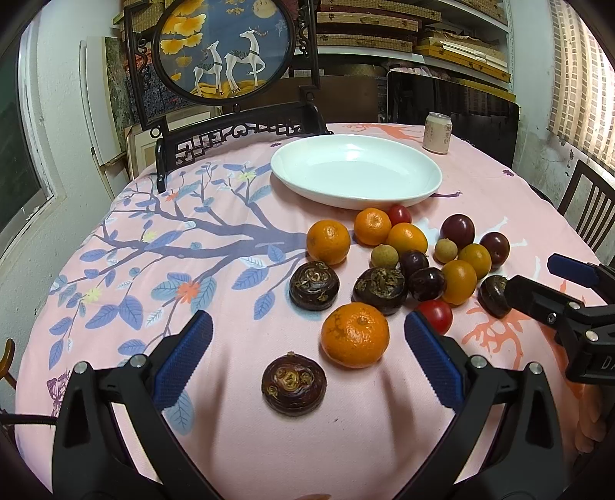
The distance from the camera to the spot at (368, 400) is 123 mm.
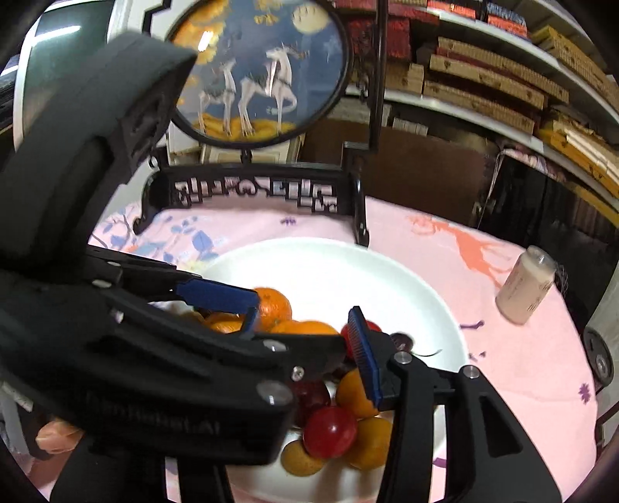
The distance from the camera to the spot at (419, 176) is 886 mm.
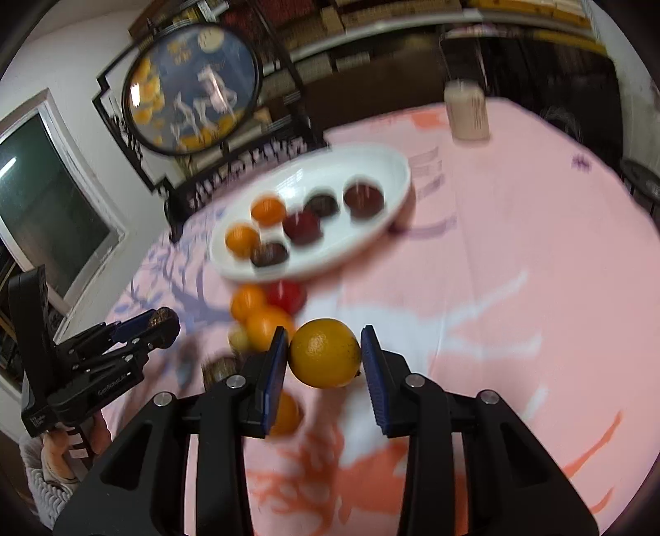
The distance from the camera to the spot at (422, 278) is 185 mm.
